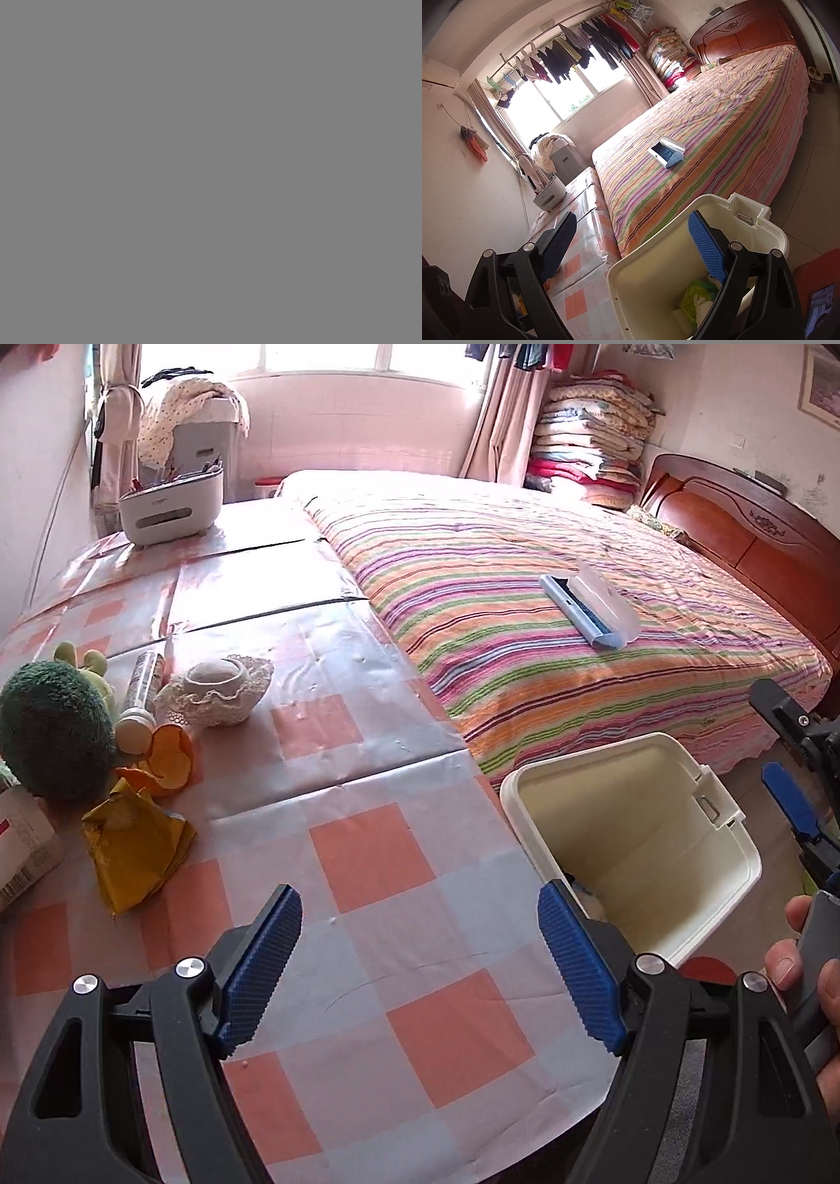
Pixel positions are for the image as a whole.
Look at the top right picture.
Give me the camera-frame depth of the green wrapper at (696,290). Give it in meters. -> around 0.257 m
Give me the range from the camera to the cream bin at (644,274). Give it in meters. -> around 0.228 m
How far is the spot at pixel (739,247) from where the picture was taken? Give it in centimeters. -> around 6.2 cm
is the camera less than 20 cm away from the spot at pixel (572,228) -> yes
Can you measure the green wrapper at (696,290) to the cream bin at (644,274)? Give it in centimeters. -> around 14.8 cm
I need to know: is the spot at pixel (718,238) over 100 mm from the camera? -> no
